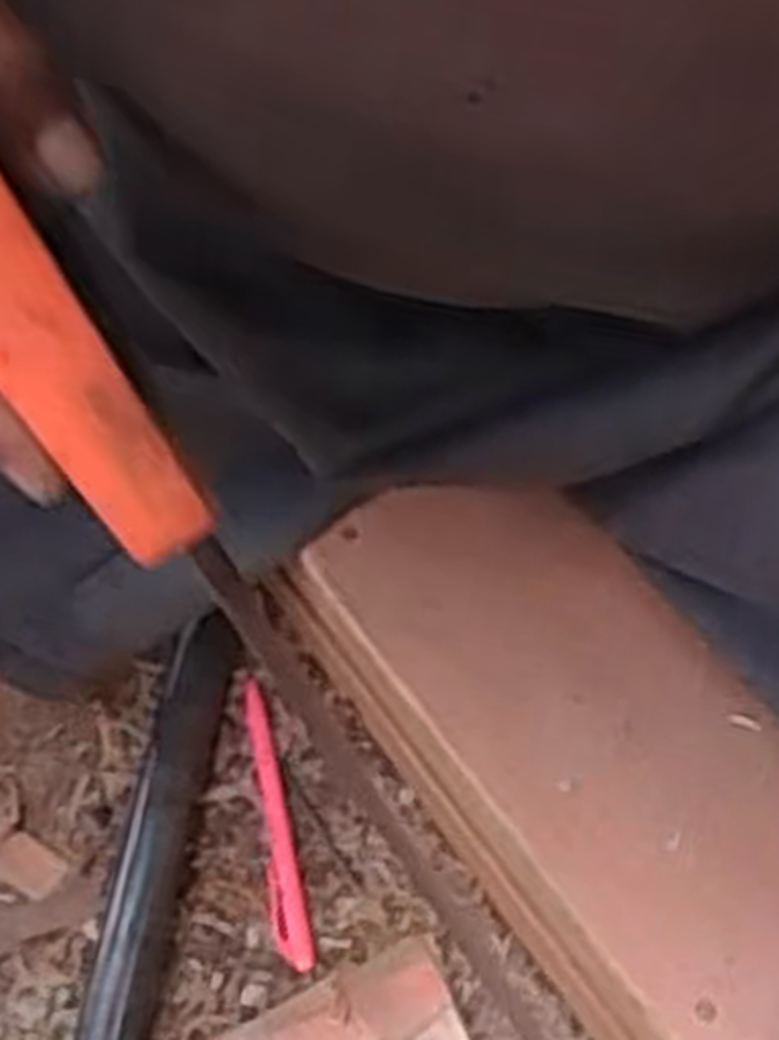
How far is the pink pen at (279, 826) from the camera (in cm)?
67.4
